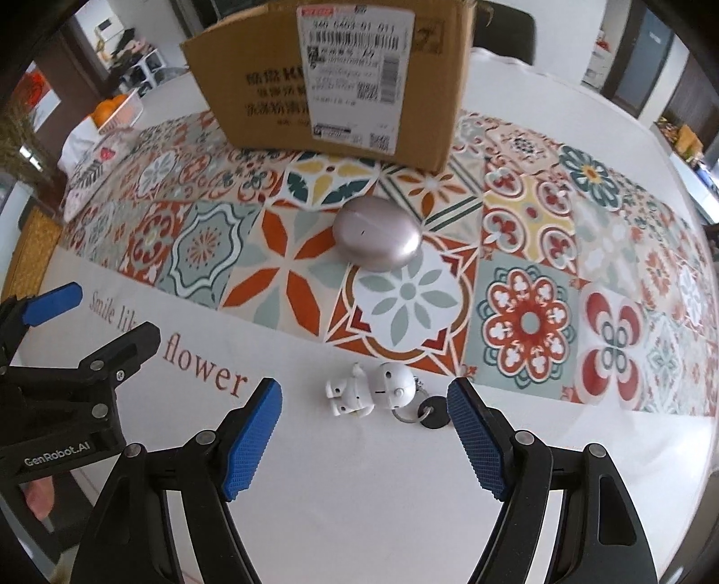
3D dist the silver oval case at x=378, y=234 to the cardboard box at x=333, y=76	12.4 cm
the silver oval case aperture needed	5.8 cm
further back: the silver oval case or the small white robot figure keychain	the silver oval case
